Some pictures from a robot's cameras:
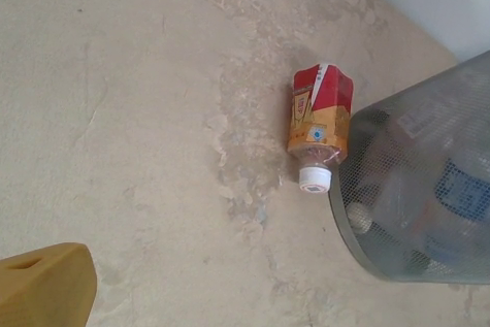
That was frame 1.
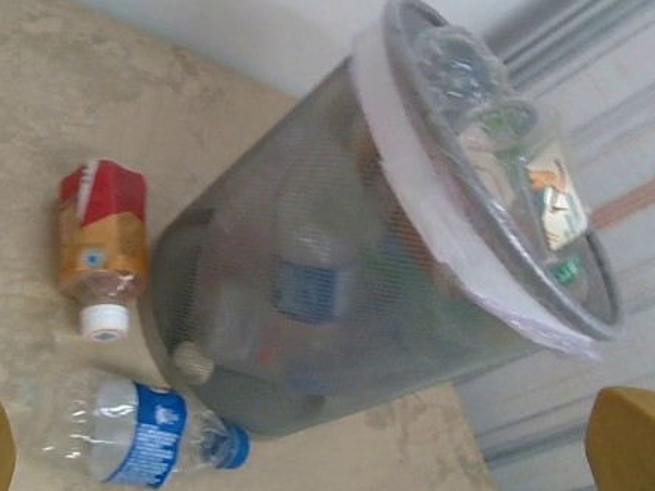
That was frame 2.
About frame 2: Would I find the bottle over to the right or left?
left
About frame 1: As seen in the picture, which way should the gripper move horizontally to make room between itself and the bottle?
left
